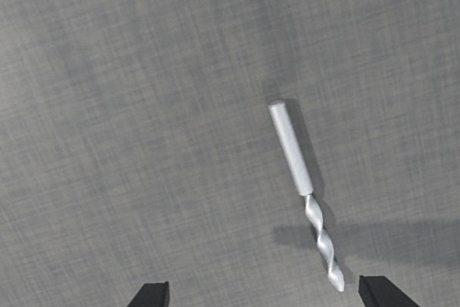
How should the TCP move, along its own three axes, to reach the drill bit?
1.8 cm right, 2.0 cm up, 3.3 cm forward.
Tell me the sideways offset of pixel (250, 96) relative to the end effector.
0.3 cm left.
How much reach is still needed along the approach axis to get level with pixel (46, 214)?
Roughly 3.8 cm.
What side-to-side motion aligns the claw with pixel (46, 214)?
8.3 cm left.
